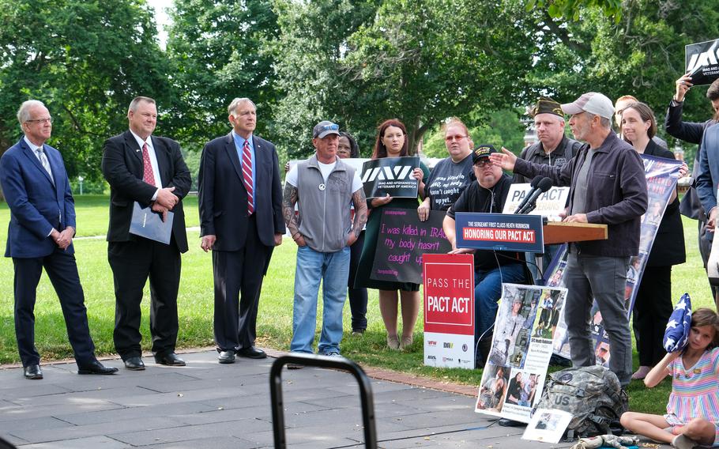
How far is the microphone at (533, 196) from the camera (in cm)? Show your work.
Opposite edges: (547, 177), (517, 214)
Physical span across the line of sight ≈ 33.1 cm
Apparent span = √((547 − 517)² + (214 − 177)²) = 48 px
Focal length ≈ 900 px
Depth = focal length × physical span / apparent span = 900 × 33.1 / 48 = 620.6 cm
